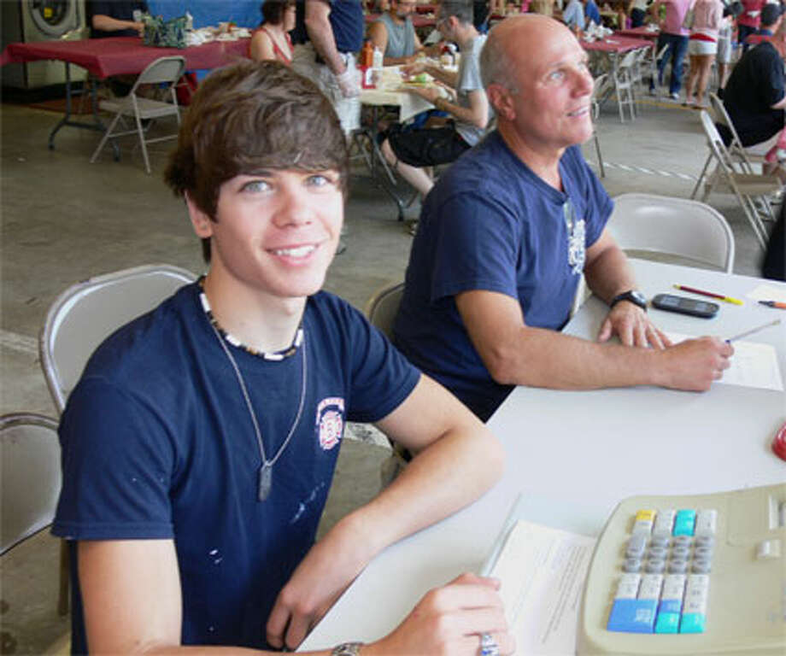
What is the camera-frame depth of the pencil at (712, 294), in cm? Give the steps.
Edges: (673, 285), (743, 303)
Real size across the view ≈ 17.0 cm
Size in the image = √((743 - 673)² + (303 - 285)²) = 72 px
Focal length ≈ 910 px
Distance = focal length × real size / size in the image = 910 × 17.0 / 72 = 214.9 cm
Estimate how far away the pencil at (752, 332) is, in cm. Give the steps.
Edges: (725, 342), (781, 319)
Real size across the view ≈ 12.6 cm
Size in the image = √((781 - 725)² + (342 - 319)²) = 61 px
Distance = focal length × real size / size in the image = 910 × 12.6 / 61 = 188.0 cm
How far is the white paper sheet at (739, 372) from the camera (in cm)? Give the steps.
Edges: (669, 339), (776, 351)
Real size across the view ≈ 20.7 cm
Size in the image = √((776 - 669)² + (351 - 339)²) = 108 px
Distance = focal length × real size / size in the image = 910 × 20.7 / 108 = 174.4 cm
